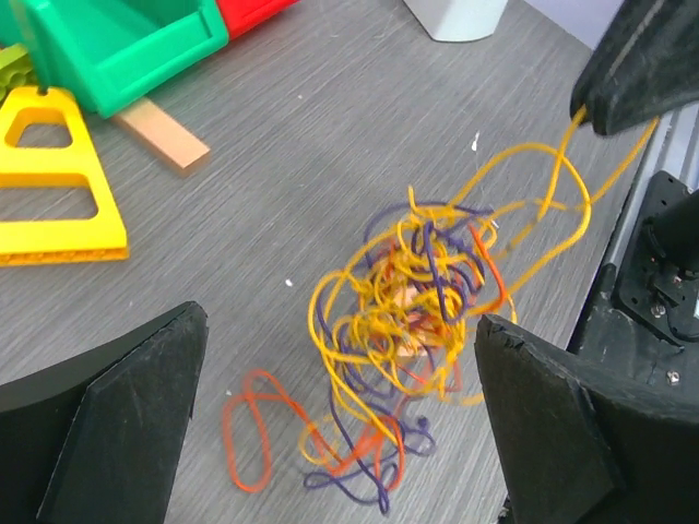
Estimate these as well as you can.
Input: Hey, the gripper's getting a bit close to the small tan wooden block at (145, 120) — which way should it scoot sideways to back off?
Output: right
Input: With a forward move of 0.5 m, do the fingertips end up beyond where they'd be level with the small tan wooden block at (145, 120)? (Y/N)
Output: Y
